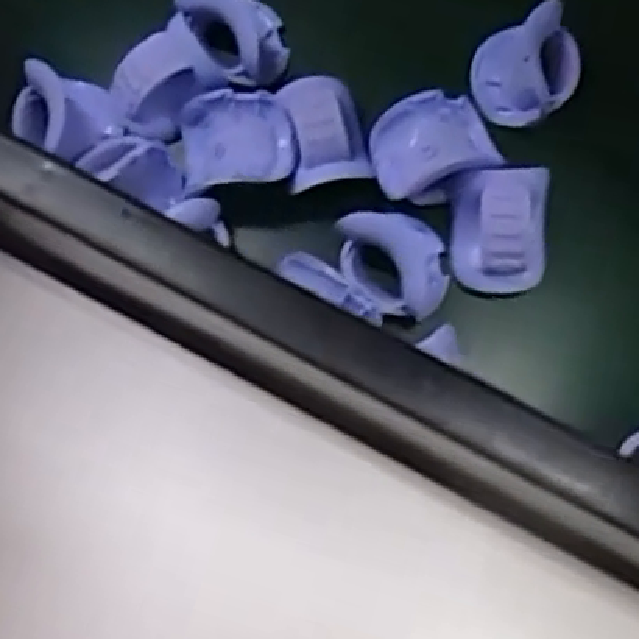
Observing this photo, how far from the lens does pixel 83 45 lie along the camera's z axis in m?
0.434

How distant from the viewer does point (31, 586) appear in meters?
0.280

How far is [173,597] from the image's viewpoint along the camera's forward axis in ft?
0.932

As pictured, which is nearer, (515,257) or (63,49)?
(515,257)

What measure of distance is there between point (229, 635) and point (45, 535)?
0.061 metres

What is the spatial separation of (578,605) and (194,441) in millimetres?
119

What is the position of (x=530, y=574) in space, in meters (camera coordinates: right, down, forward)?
(0.058, 0.070, 0.270)

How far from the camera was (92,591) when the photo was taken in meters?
0.282

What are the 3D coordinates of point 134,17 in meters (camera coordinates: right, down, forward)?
(-0.087, -0.142, 0.445)

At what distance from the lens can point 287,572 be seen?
0.940 ft

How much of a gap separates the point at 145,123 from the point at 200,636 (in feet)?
0.522

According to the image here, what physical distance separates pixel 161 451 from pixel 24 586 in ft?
0.175

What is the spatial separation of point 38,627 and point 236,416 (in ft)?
0.264

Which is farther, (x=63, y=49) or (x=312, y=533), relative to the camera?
(x=63, y=49)

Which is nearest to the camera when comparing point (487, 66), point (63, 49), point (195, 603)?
point (195, 603)

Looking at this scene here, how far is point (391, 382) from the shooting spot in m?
0.232

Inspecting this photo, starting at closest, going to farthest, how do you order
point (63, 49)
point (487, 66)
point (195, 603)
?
point (195, 603)
point (487, 66)
point (63, 49)

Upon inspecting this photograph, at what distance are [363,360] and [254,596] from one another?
0.302 feet

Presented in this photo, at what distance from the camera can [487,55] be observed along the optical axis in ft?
1.047

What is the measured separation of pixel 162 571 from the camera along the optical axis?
11.27 inches

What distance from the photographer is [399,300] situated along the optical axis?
29.4cm

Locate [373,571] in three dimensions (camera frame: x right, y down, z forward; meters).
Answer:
(0.016, 0.072, 0.284)
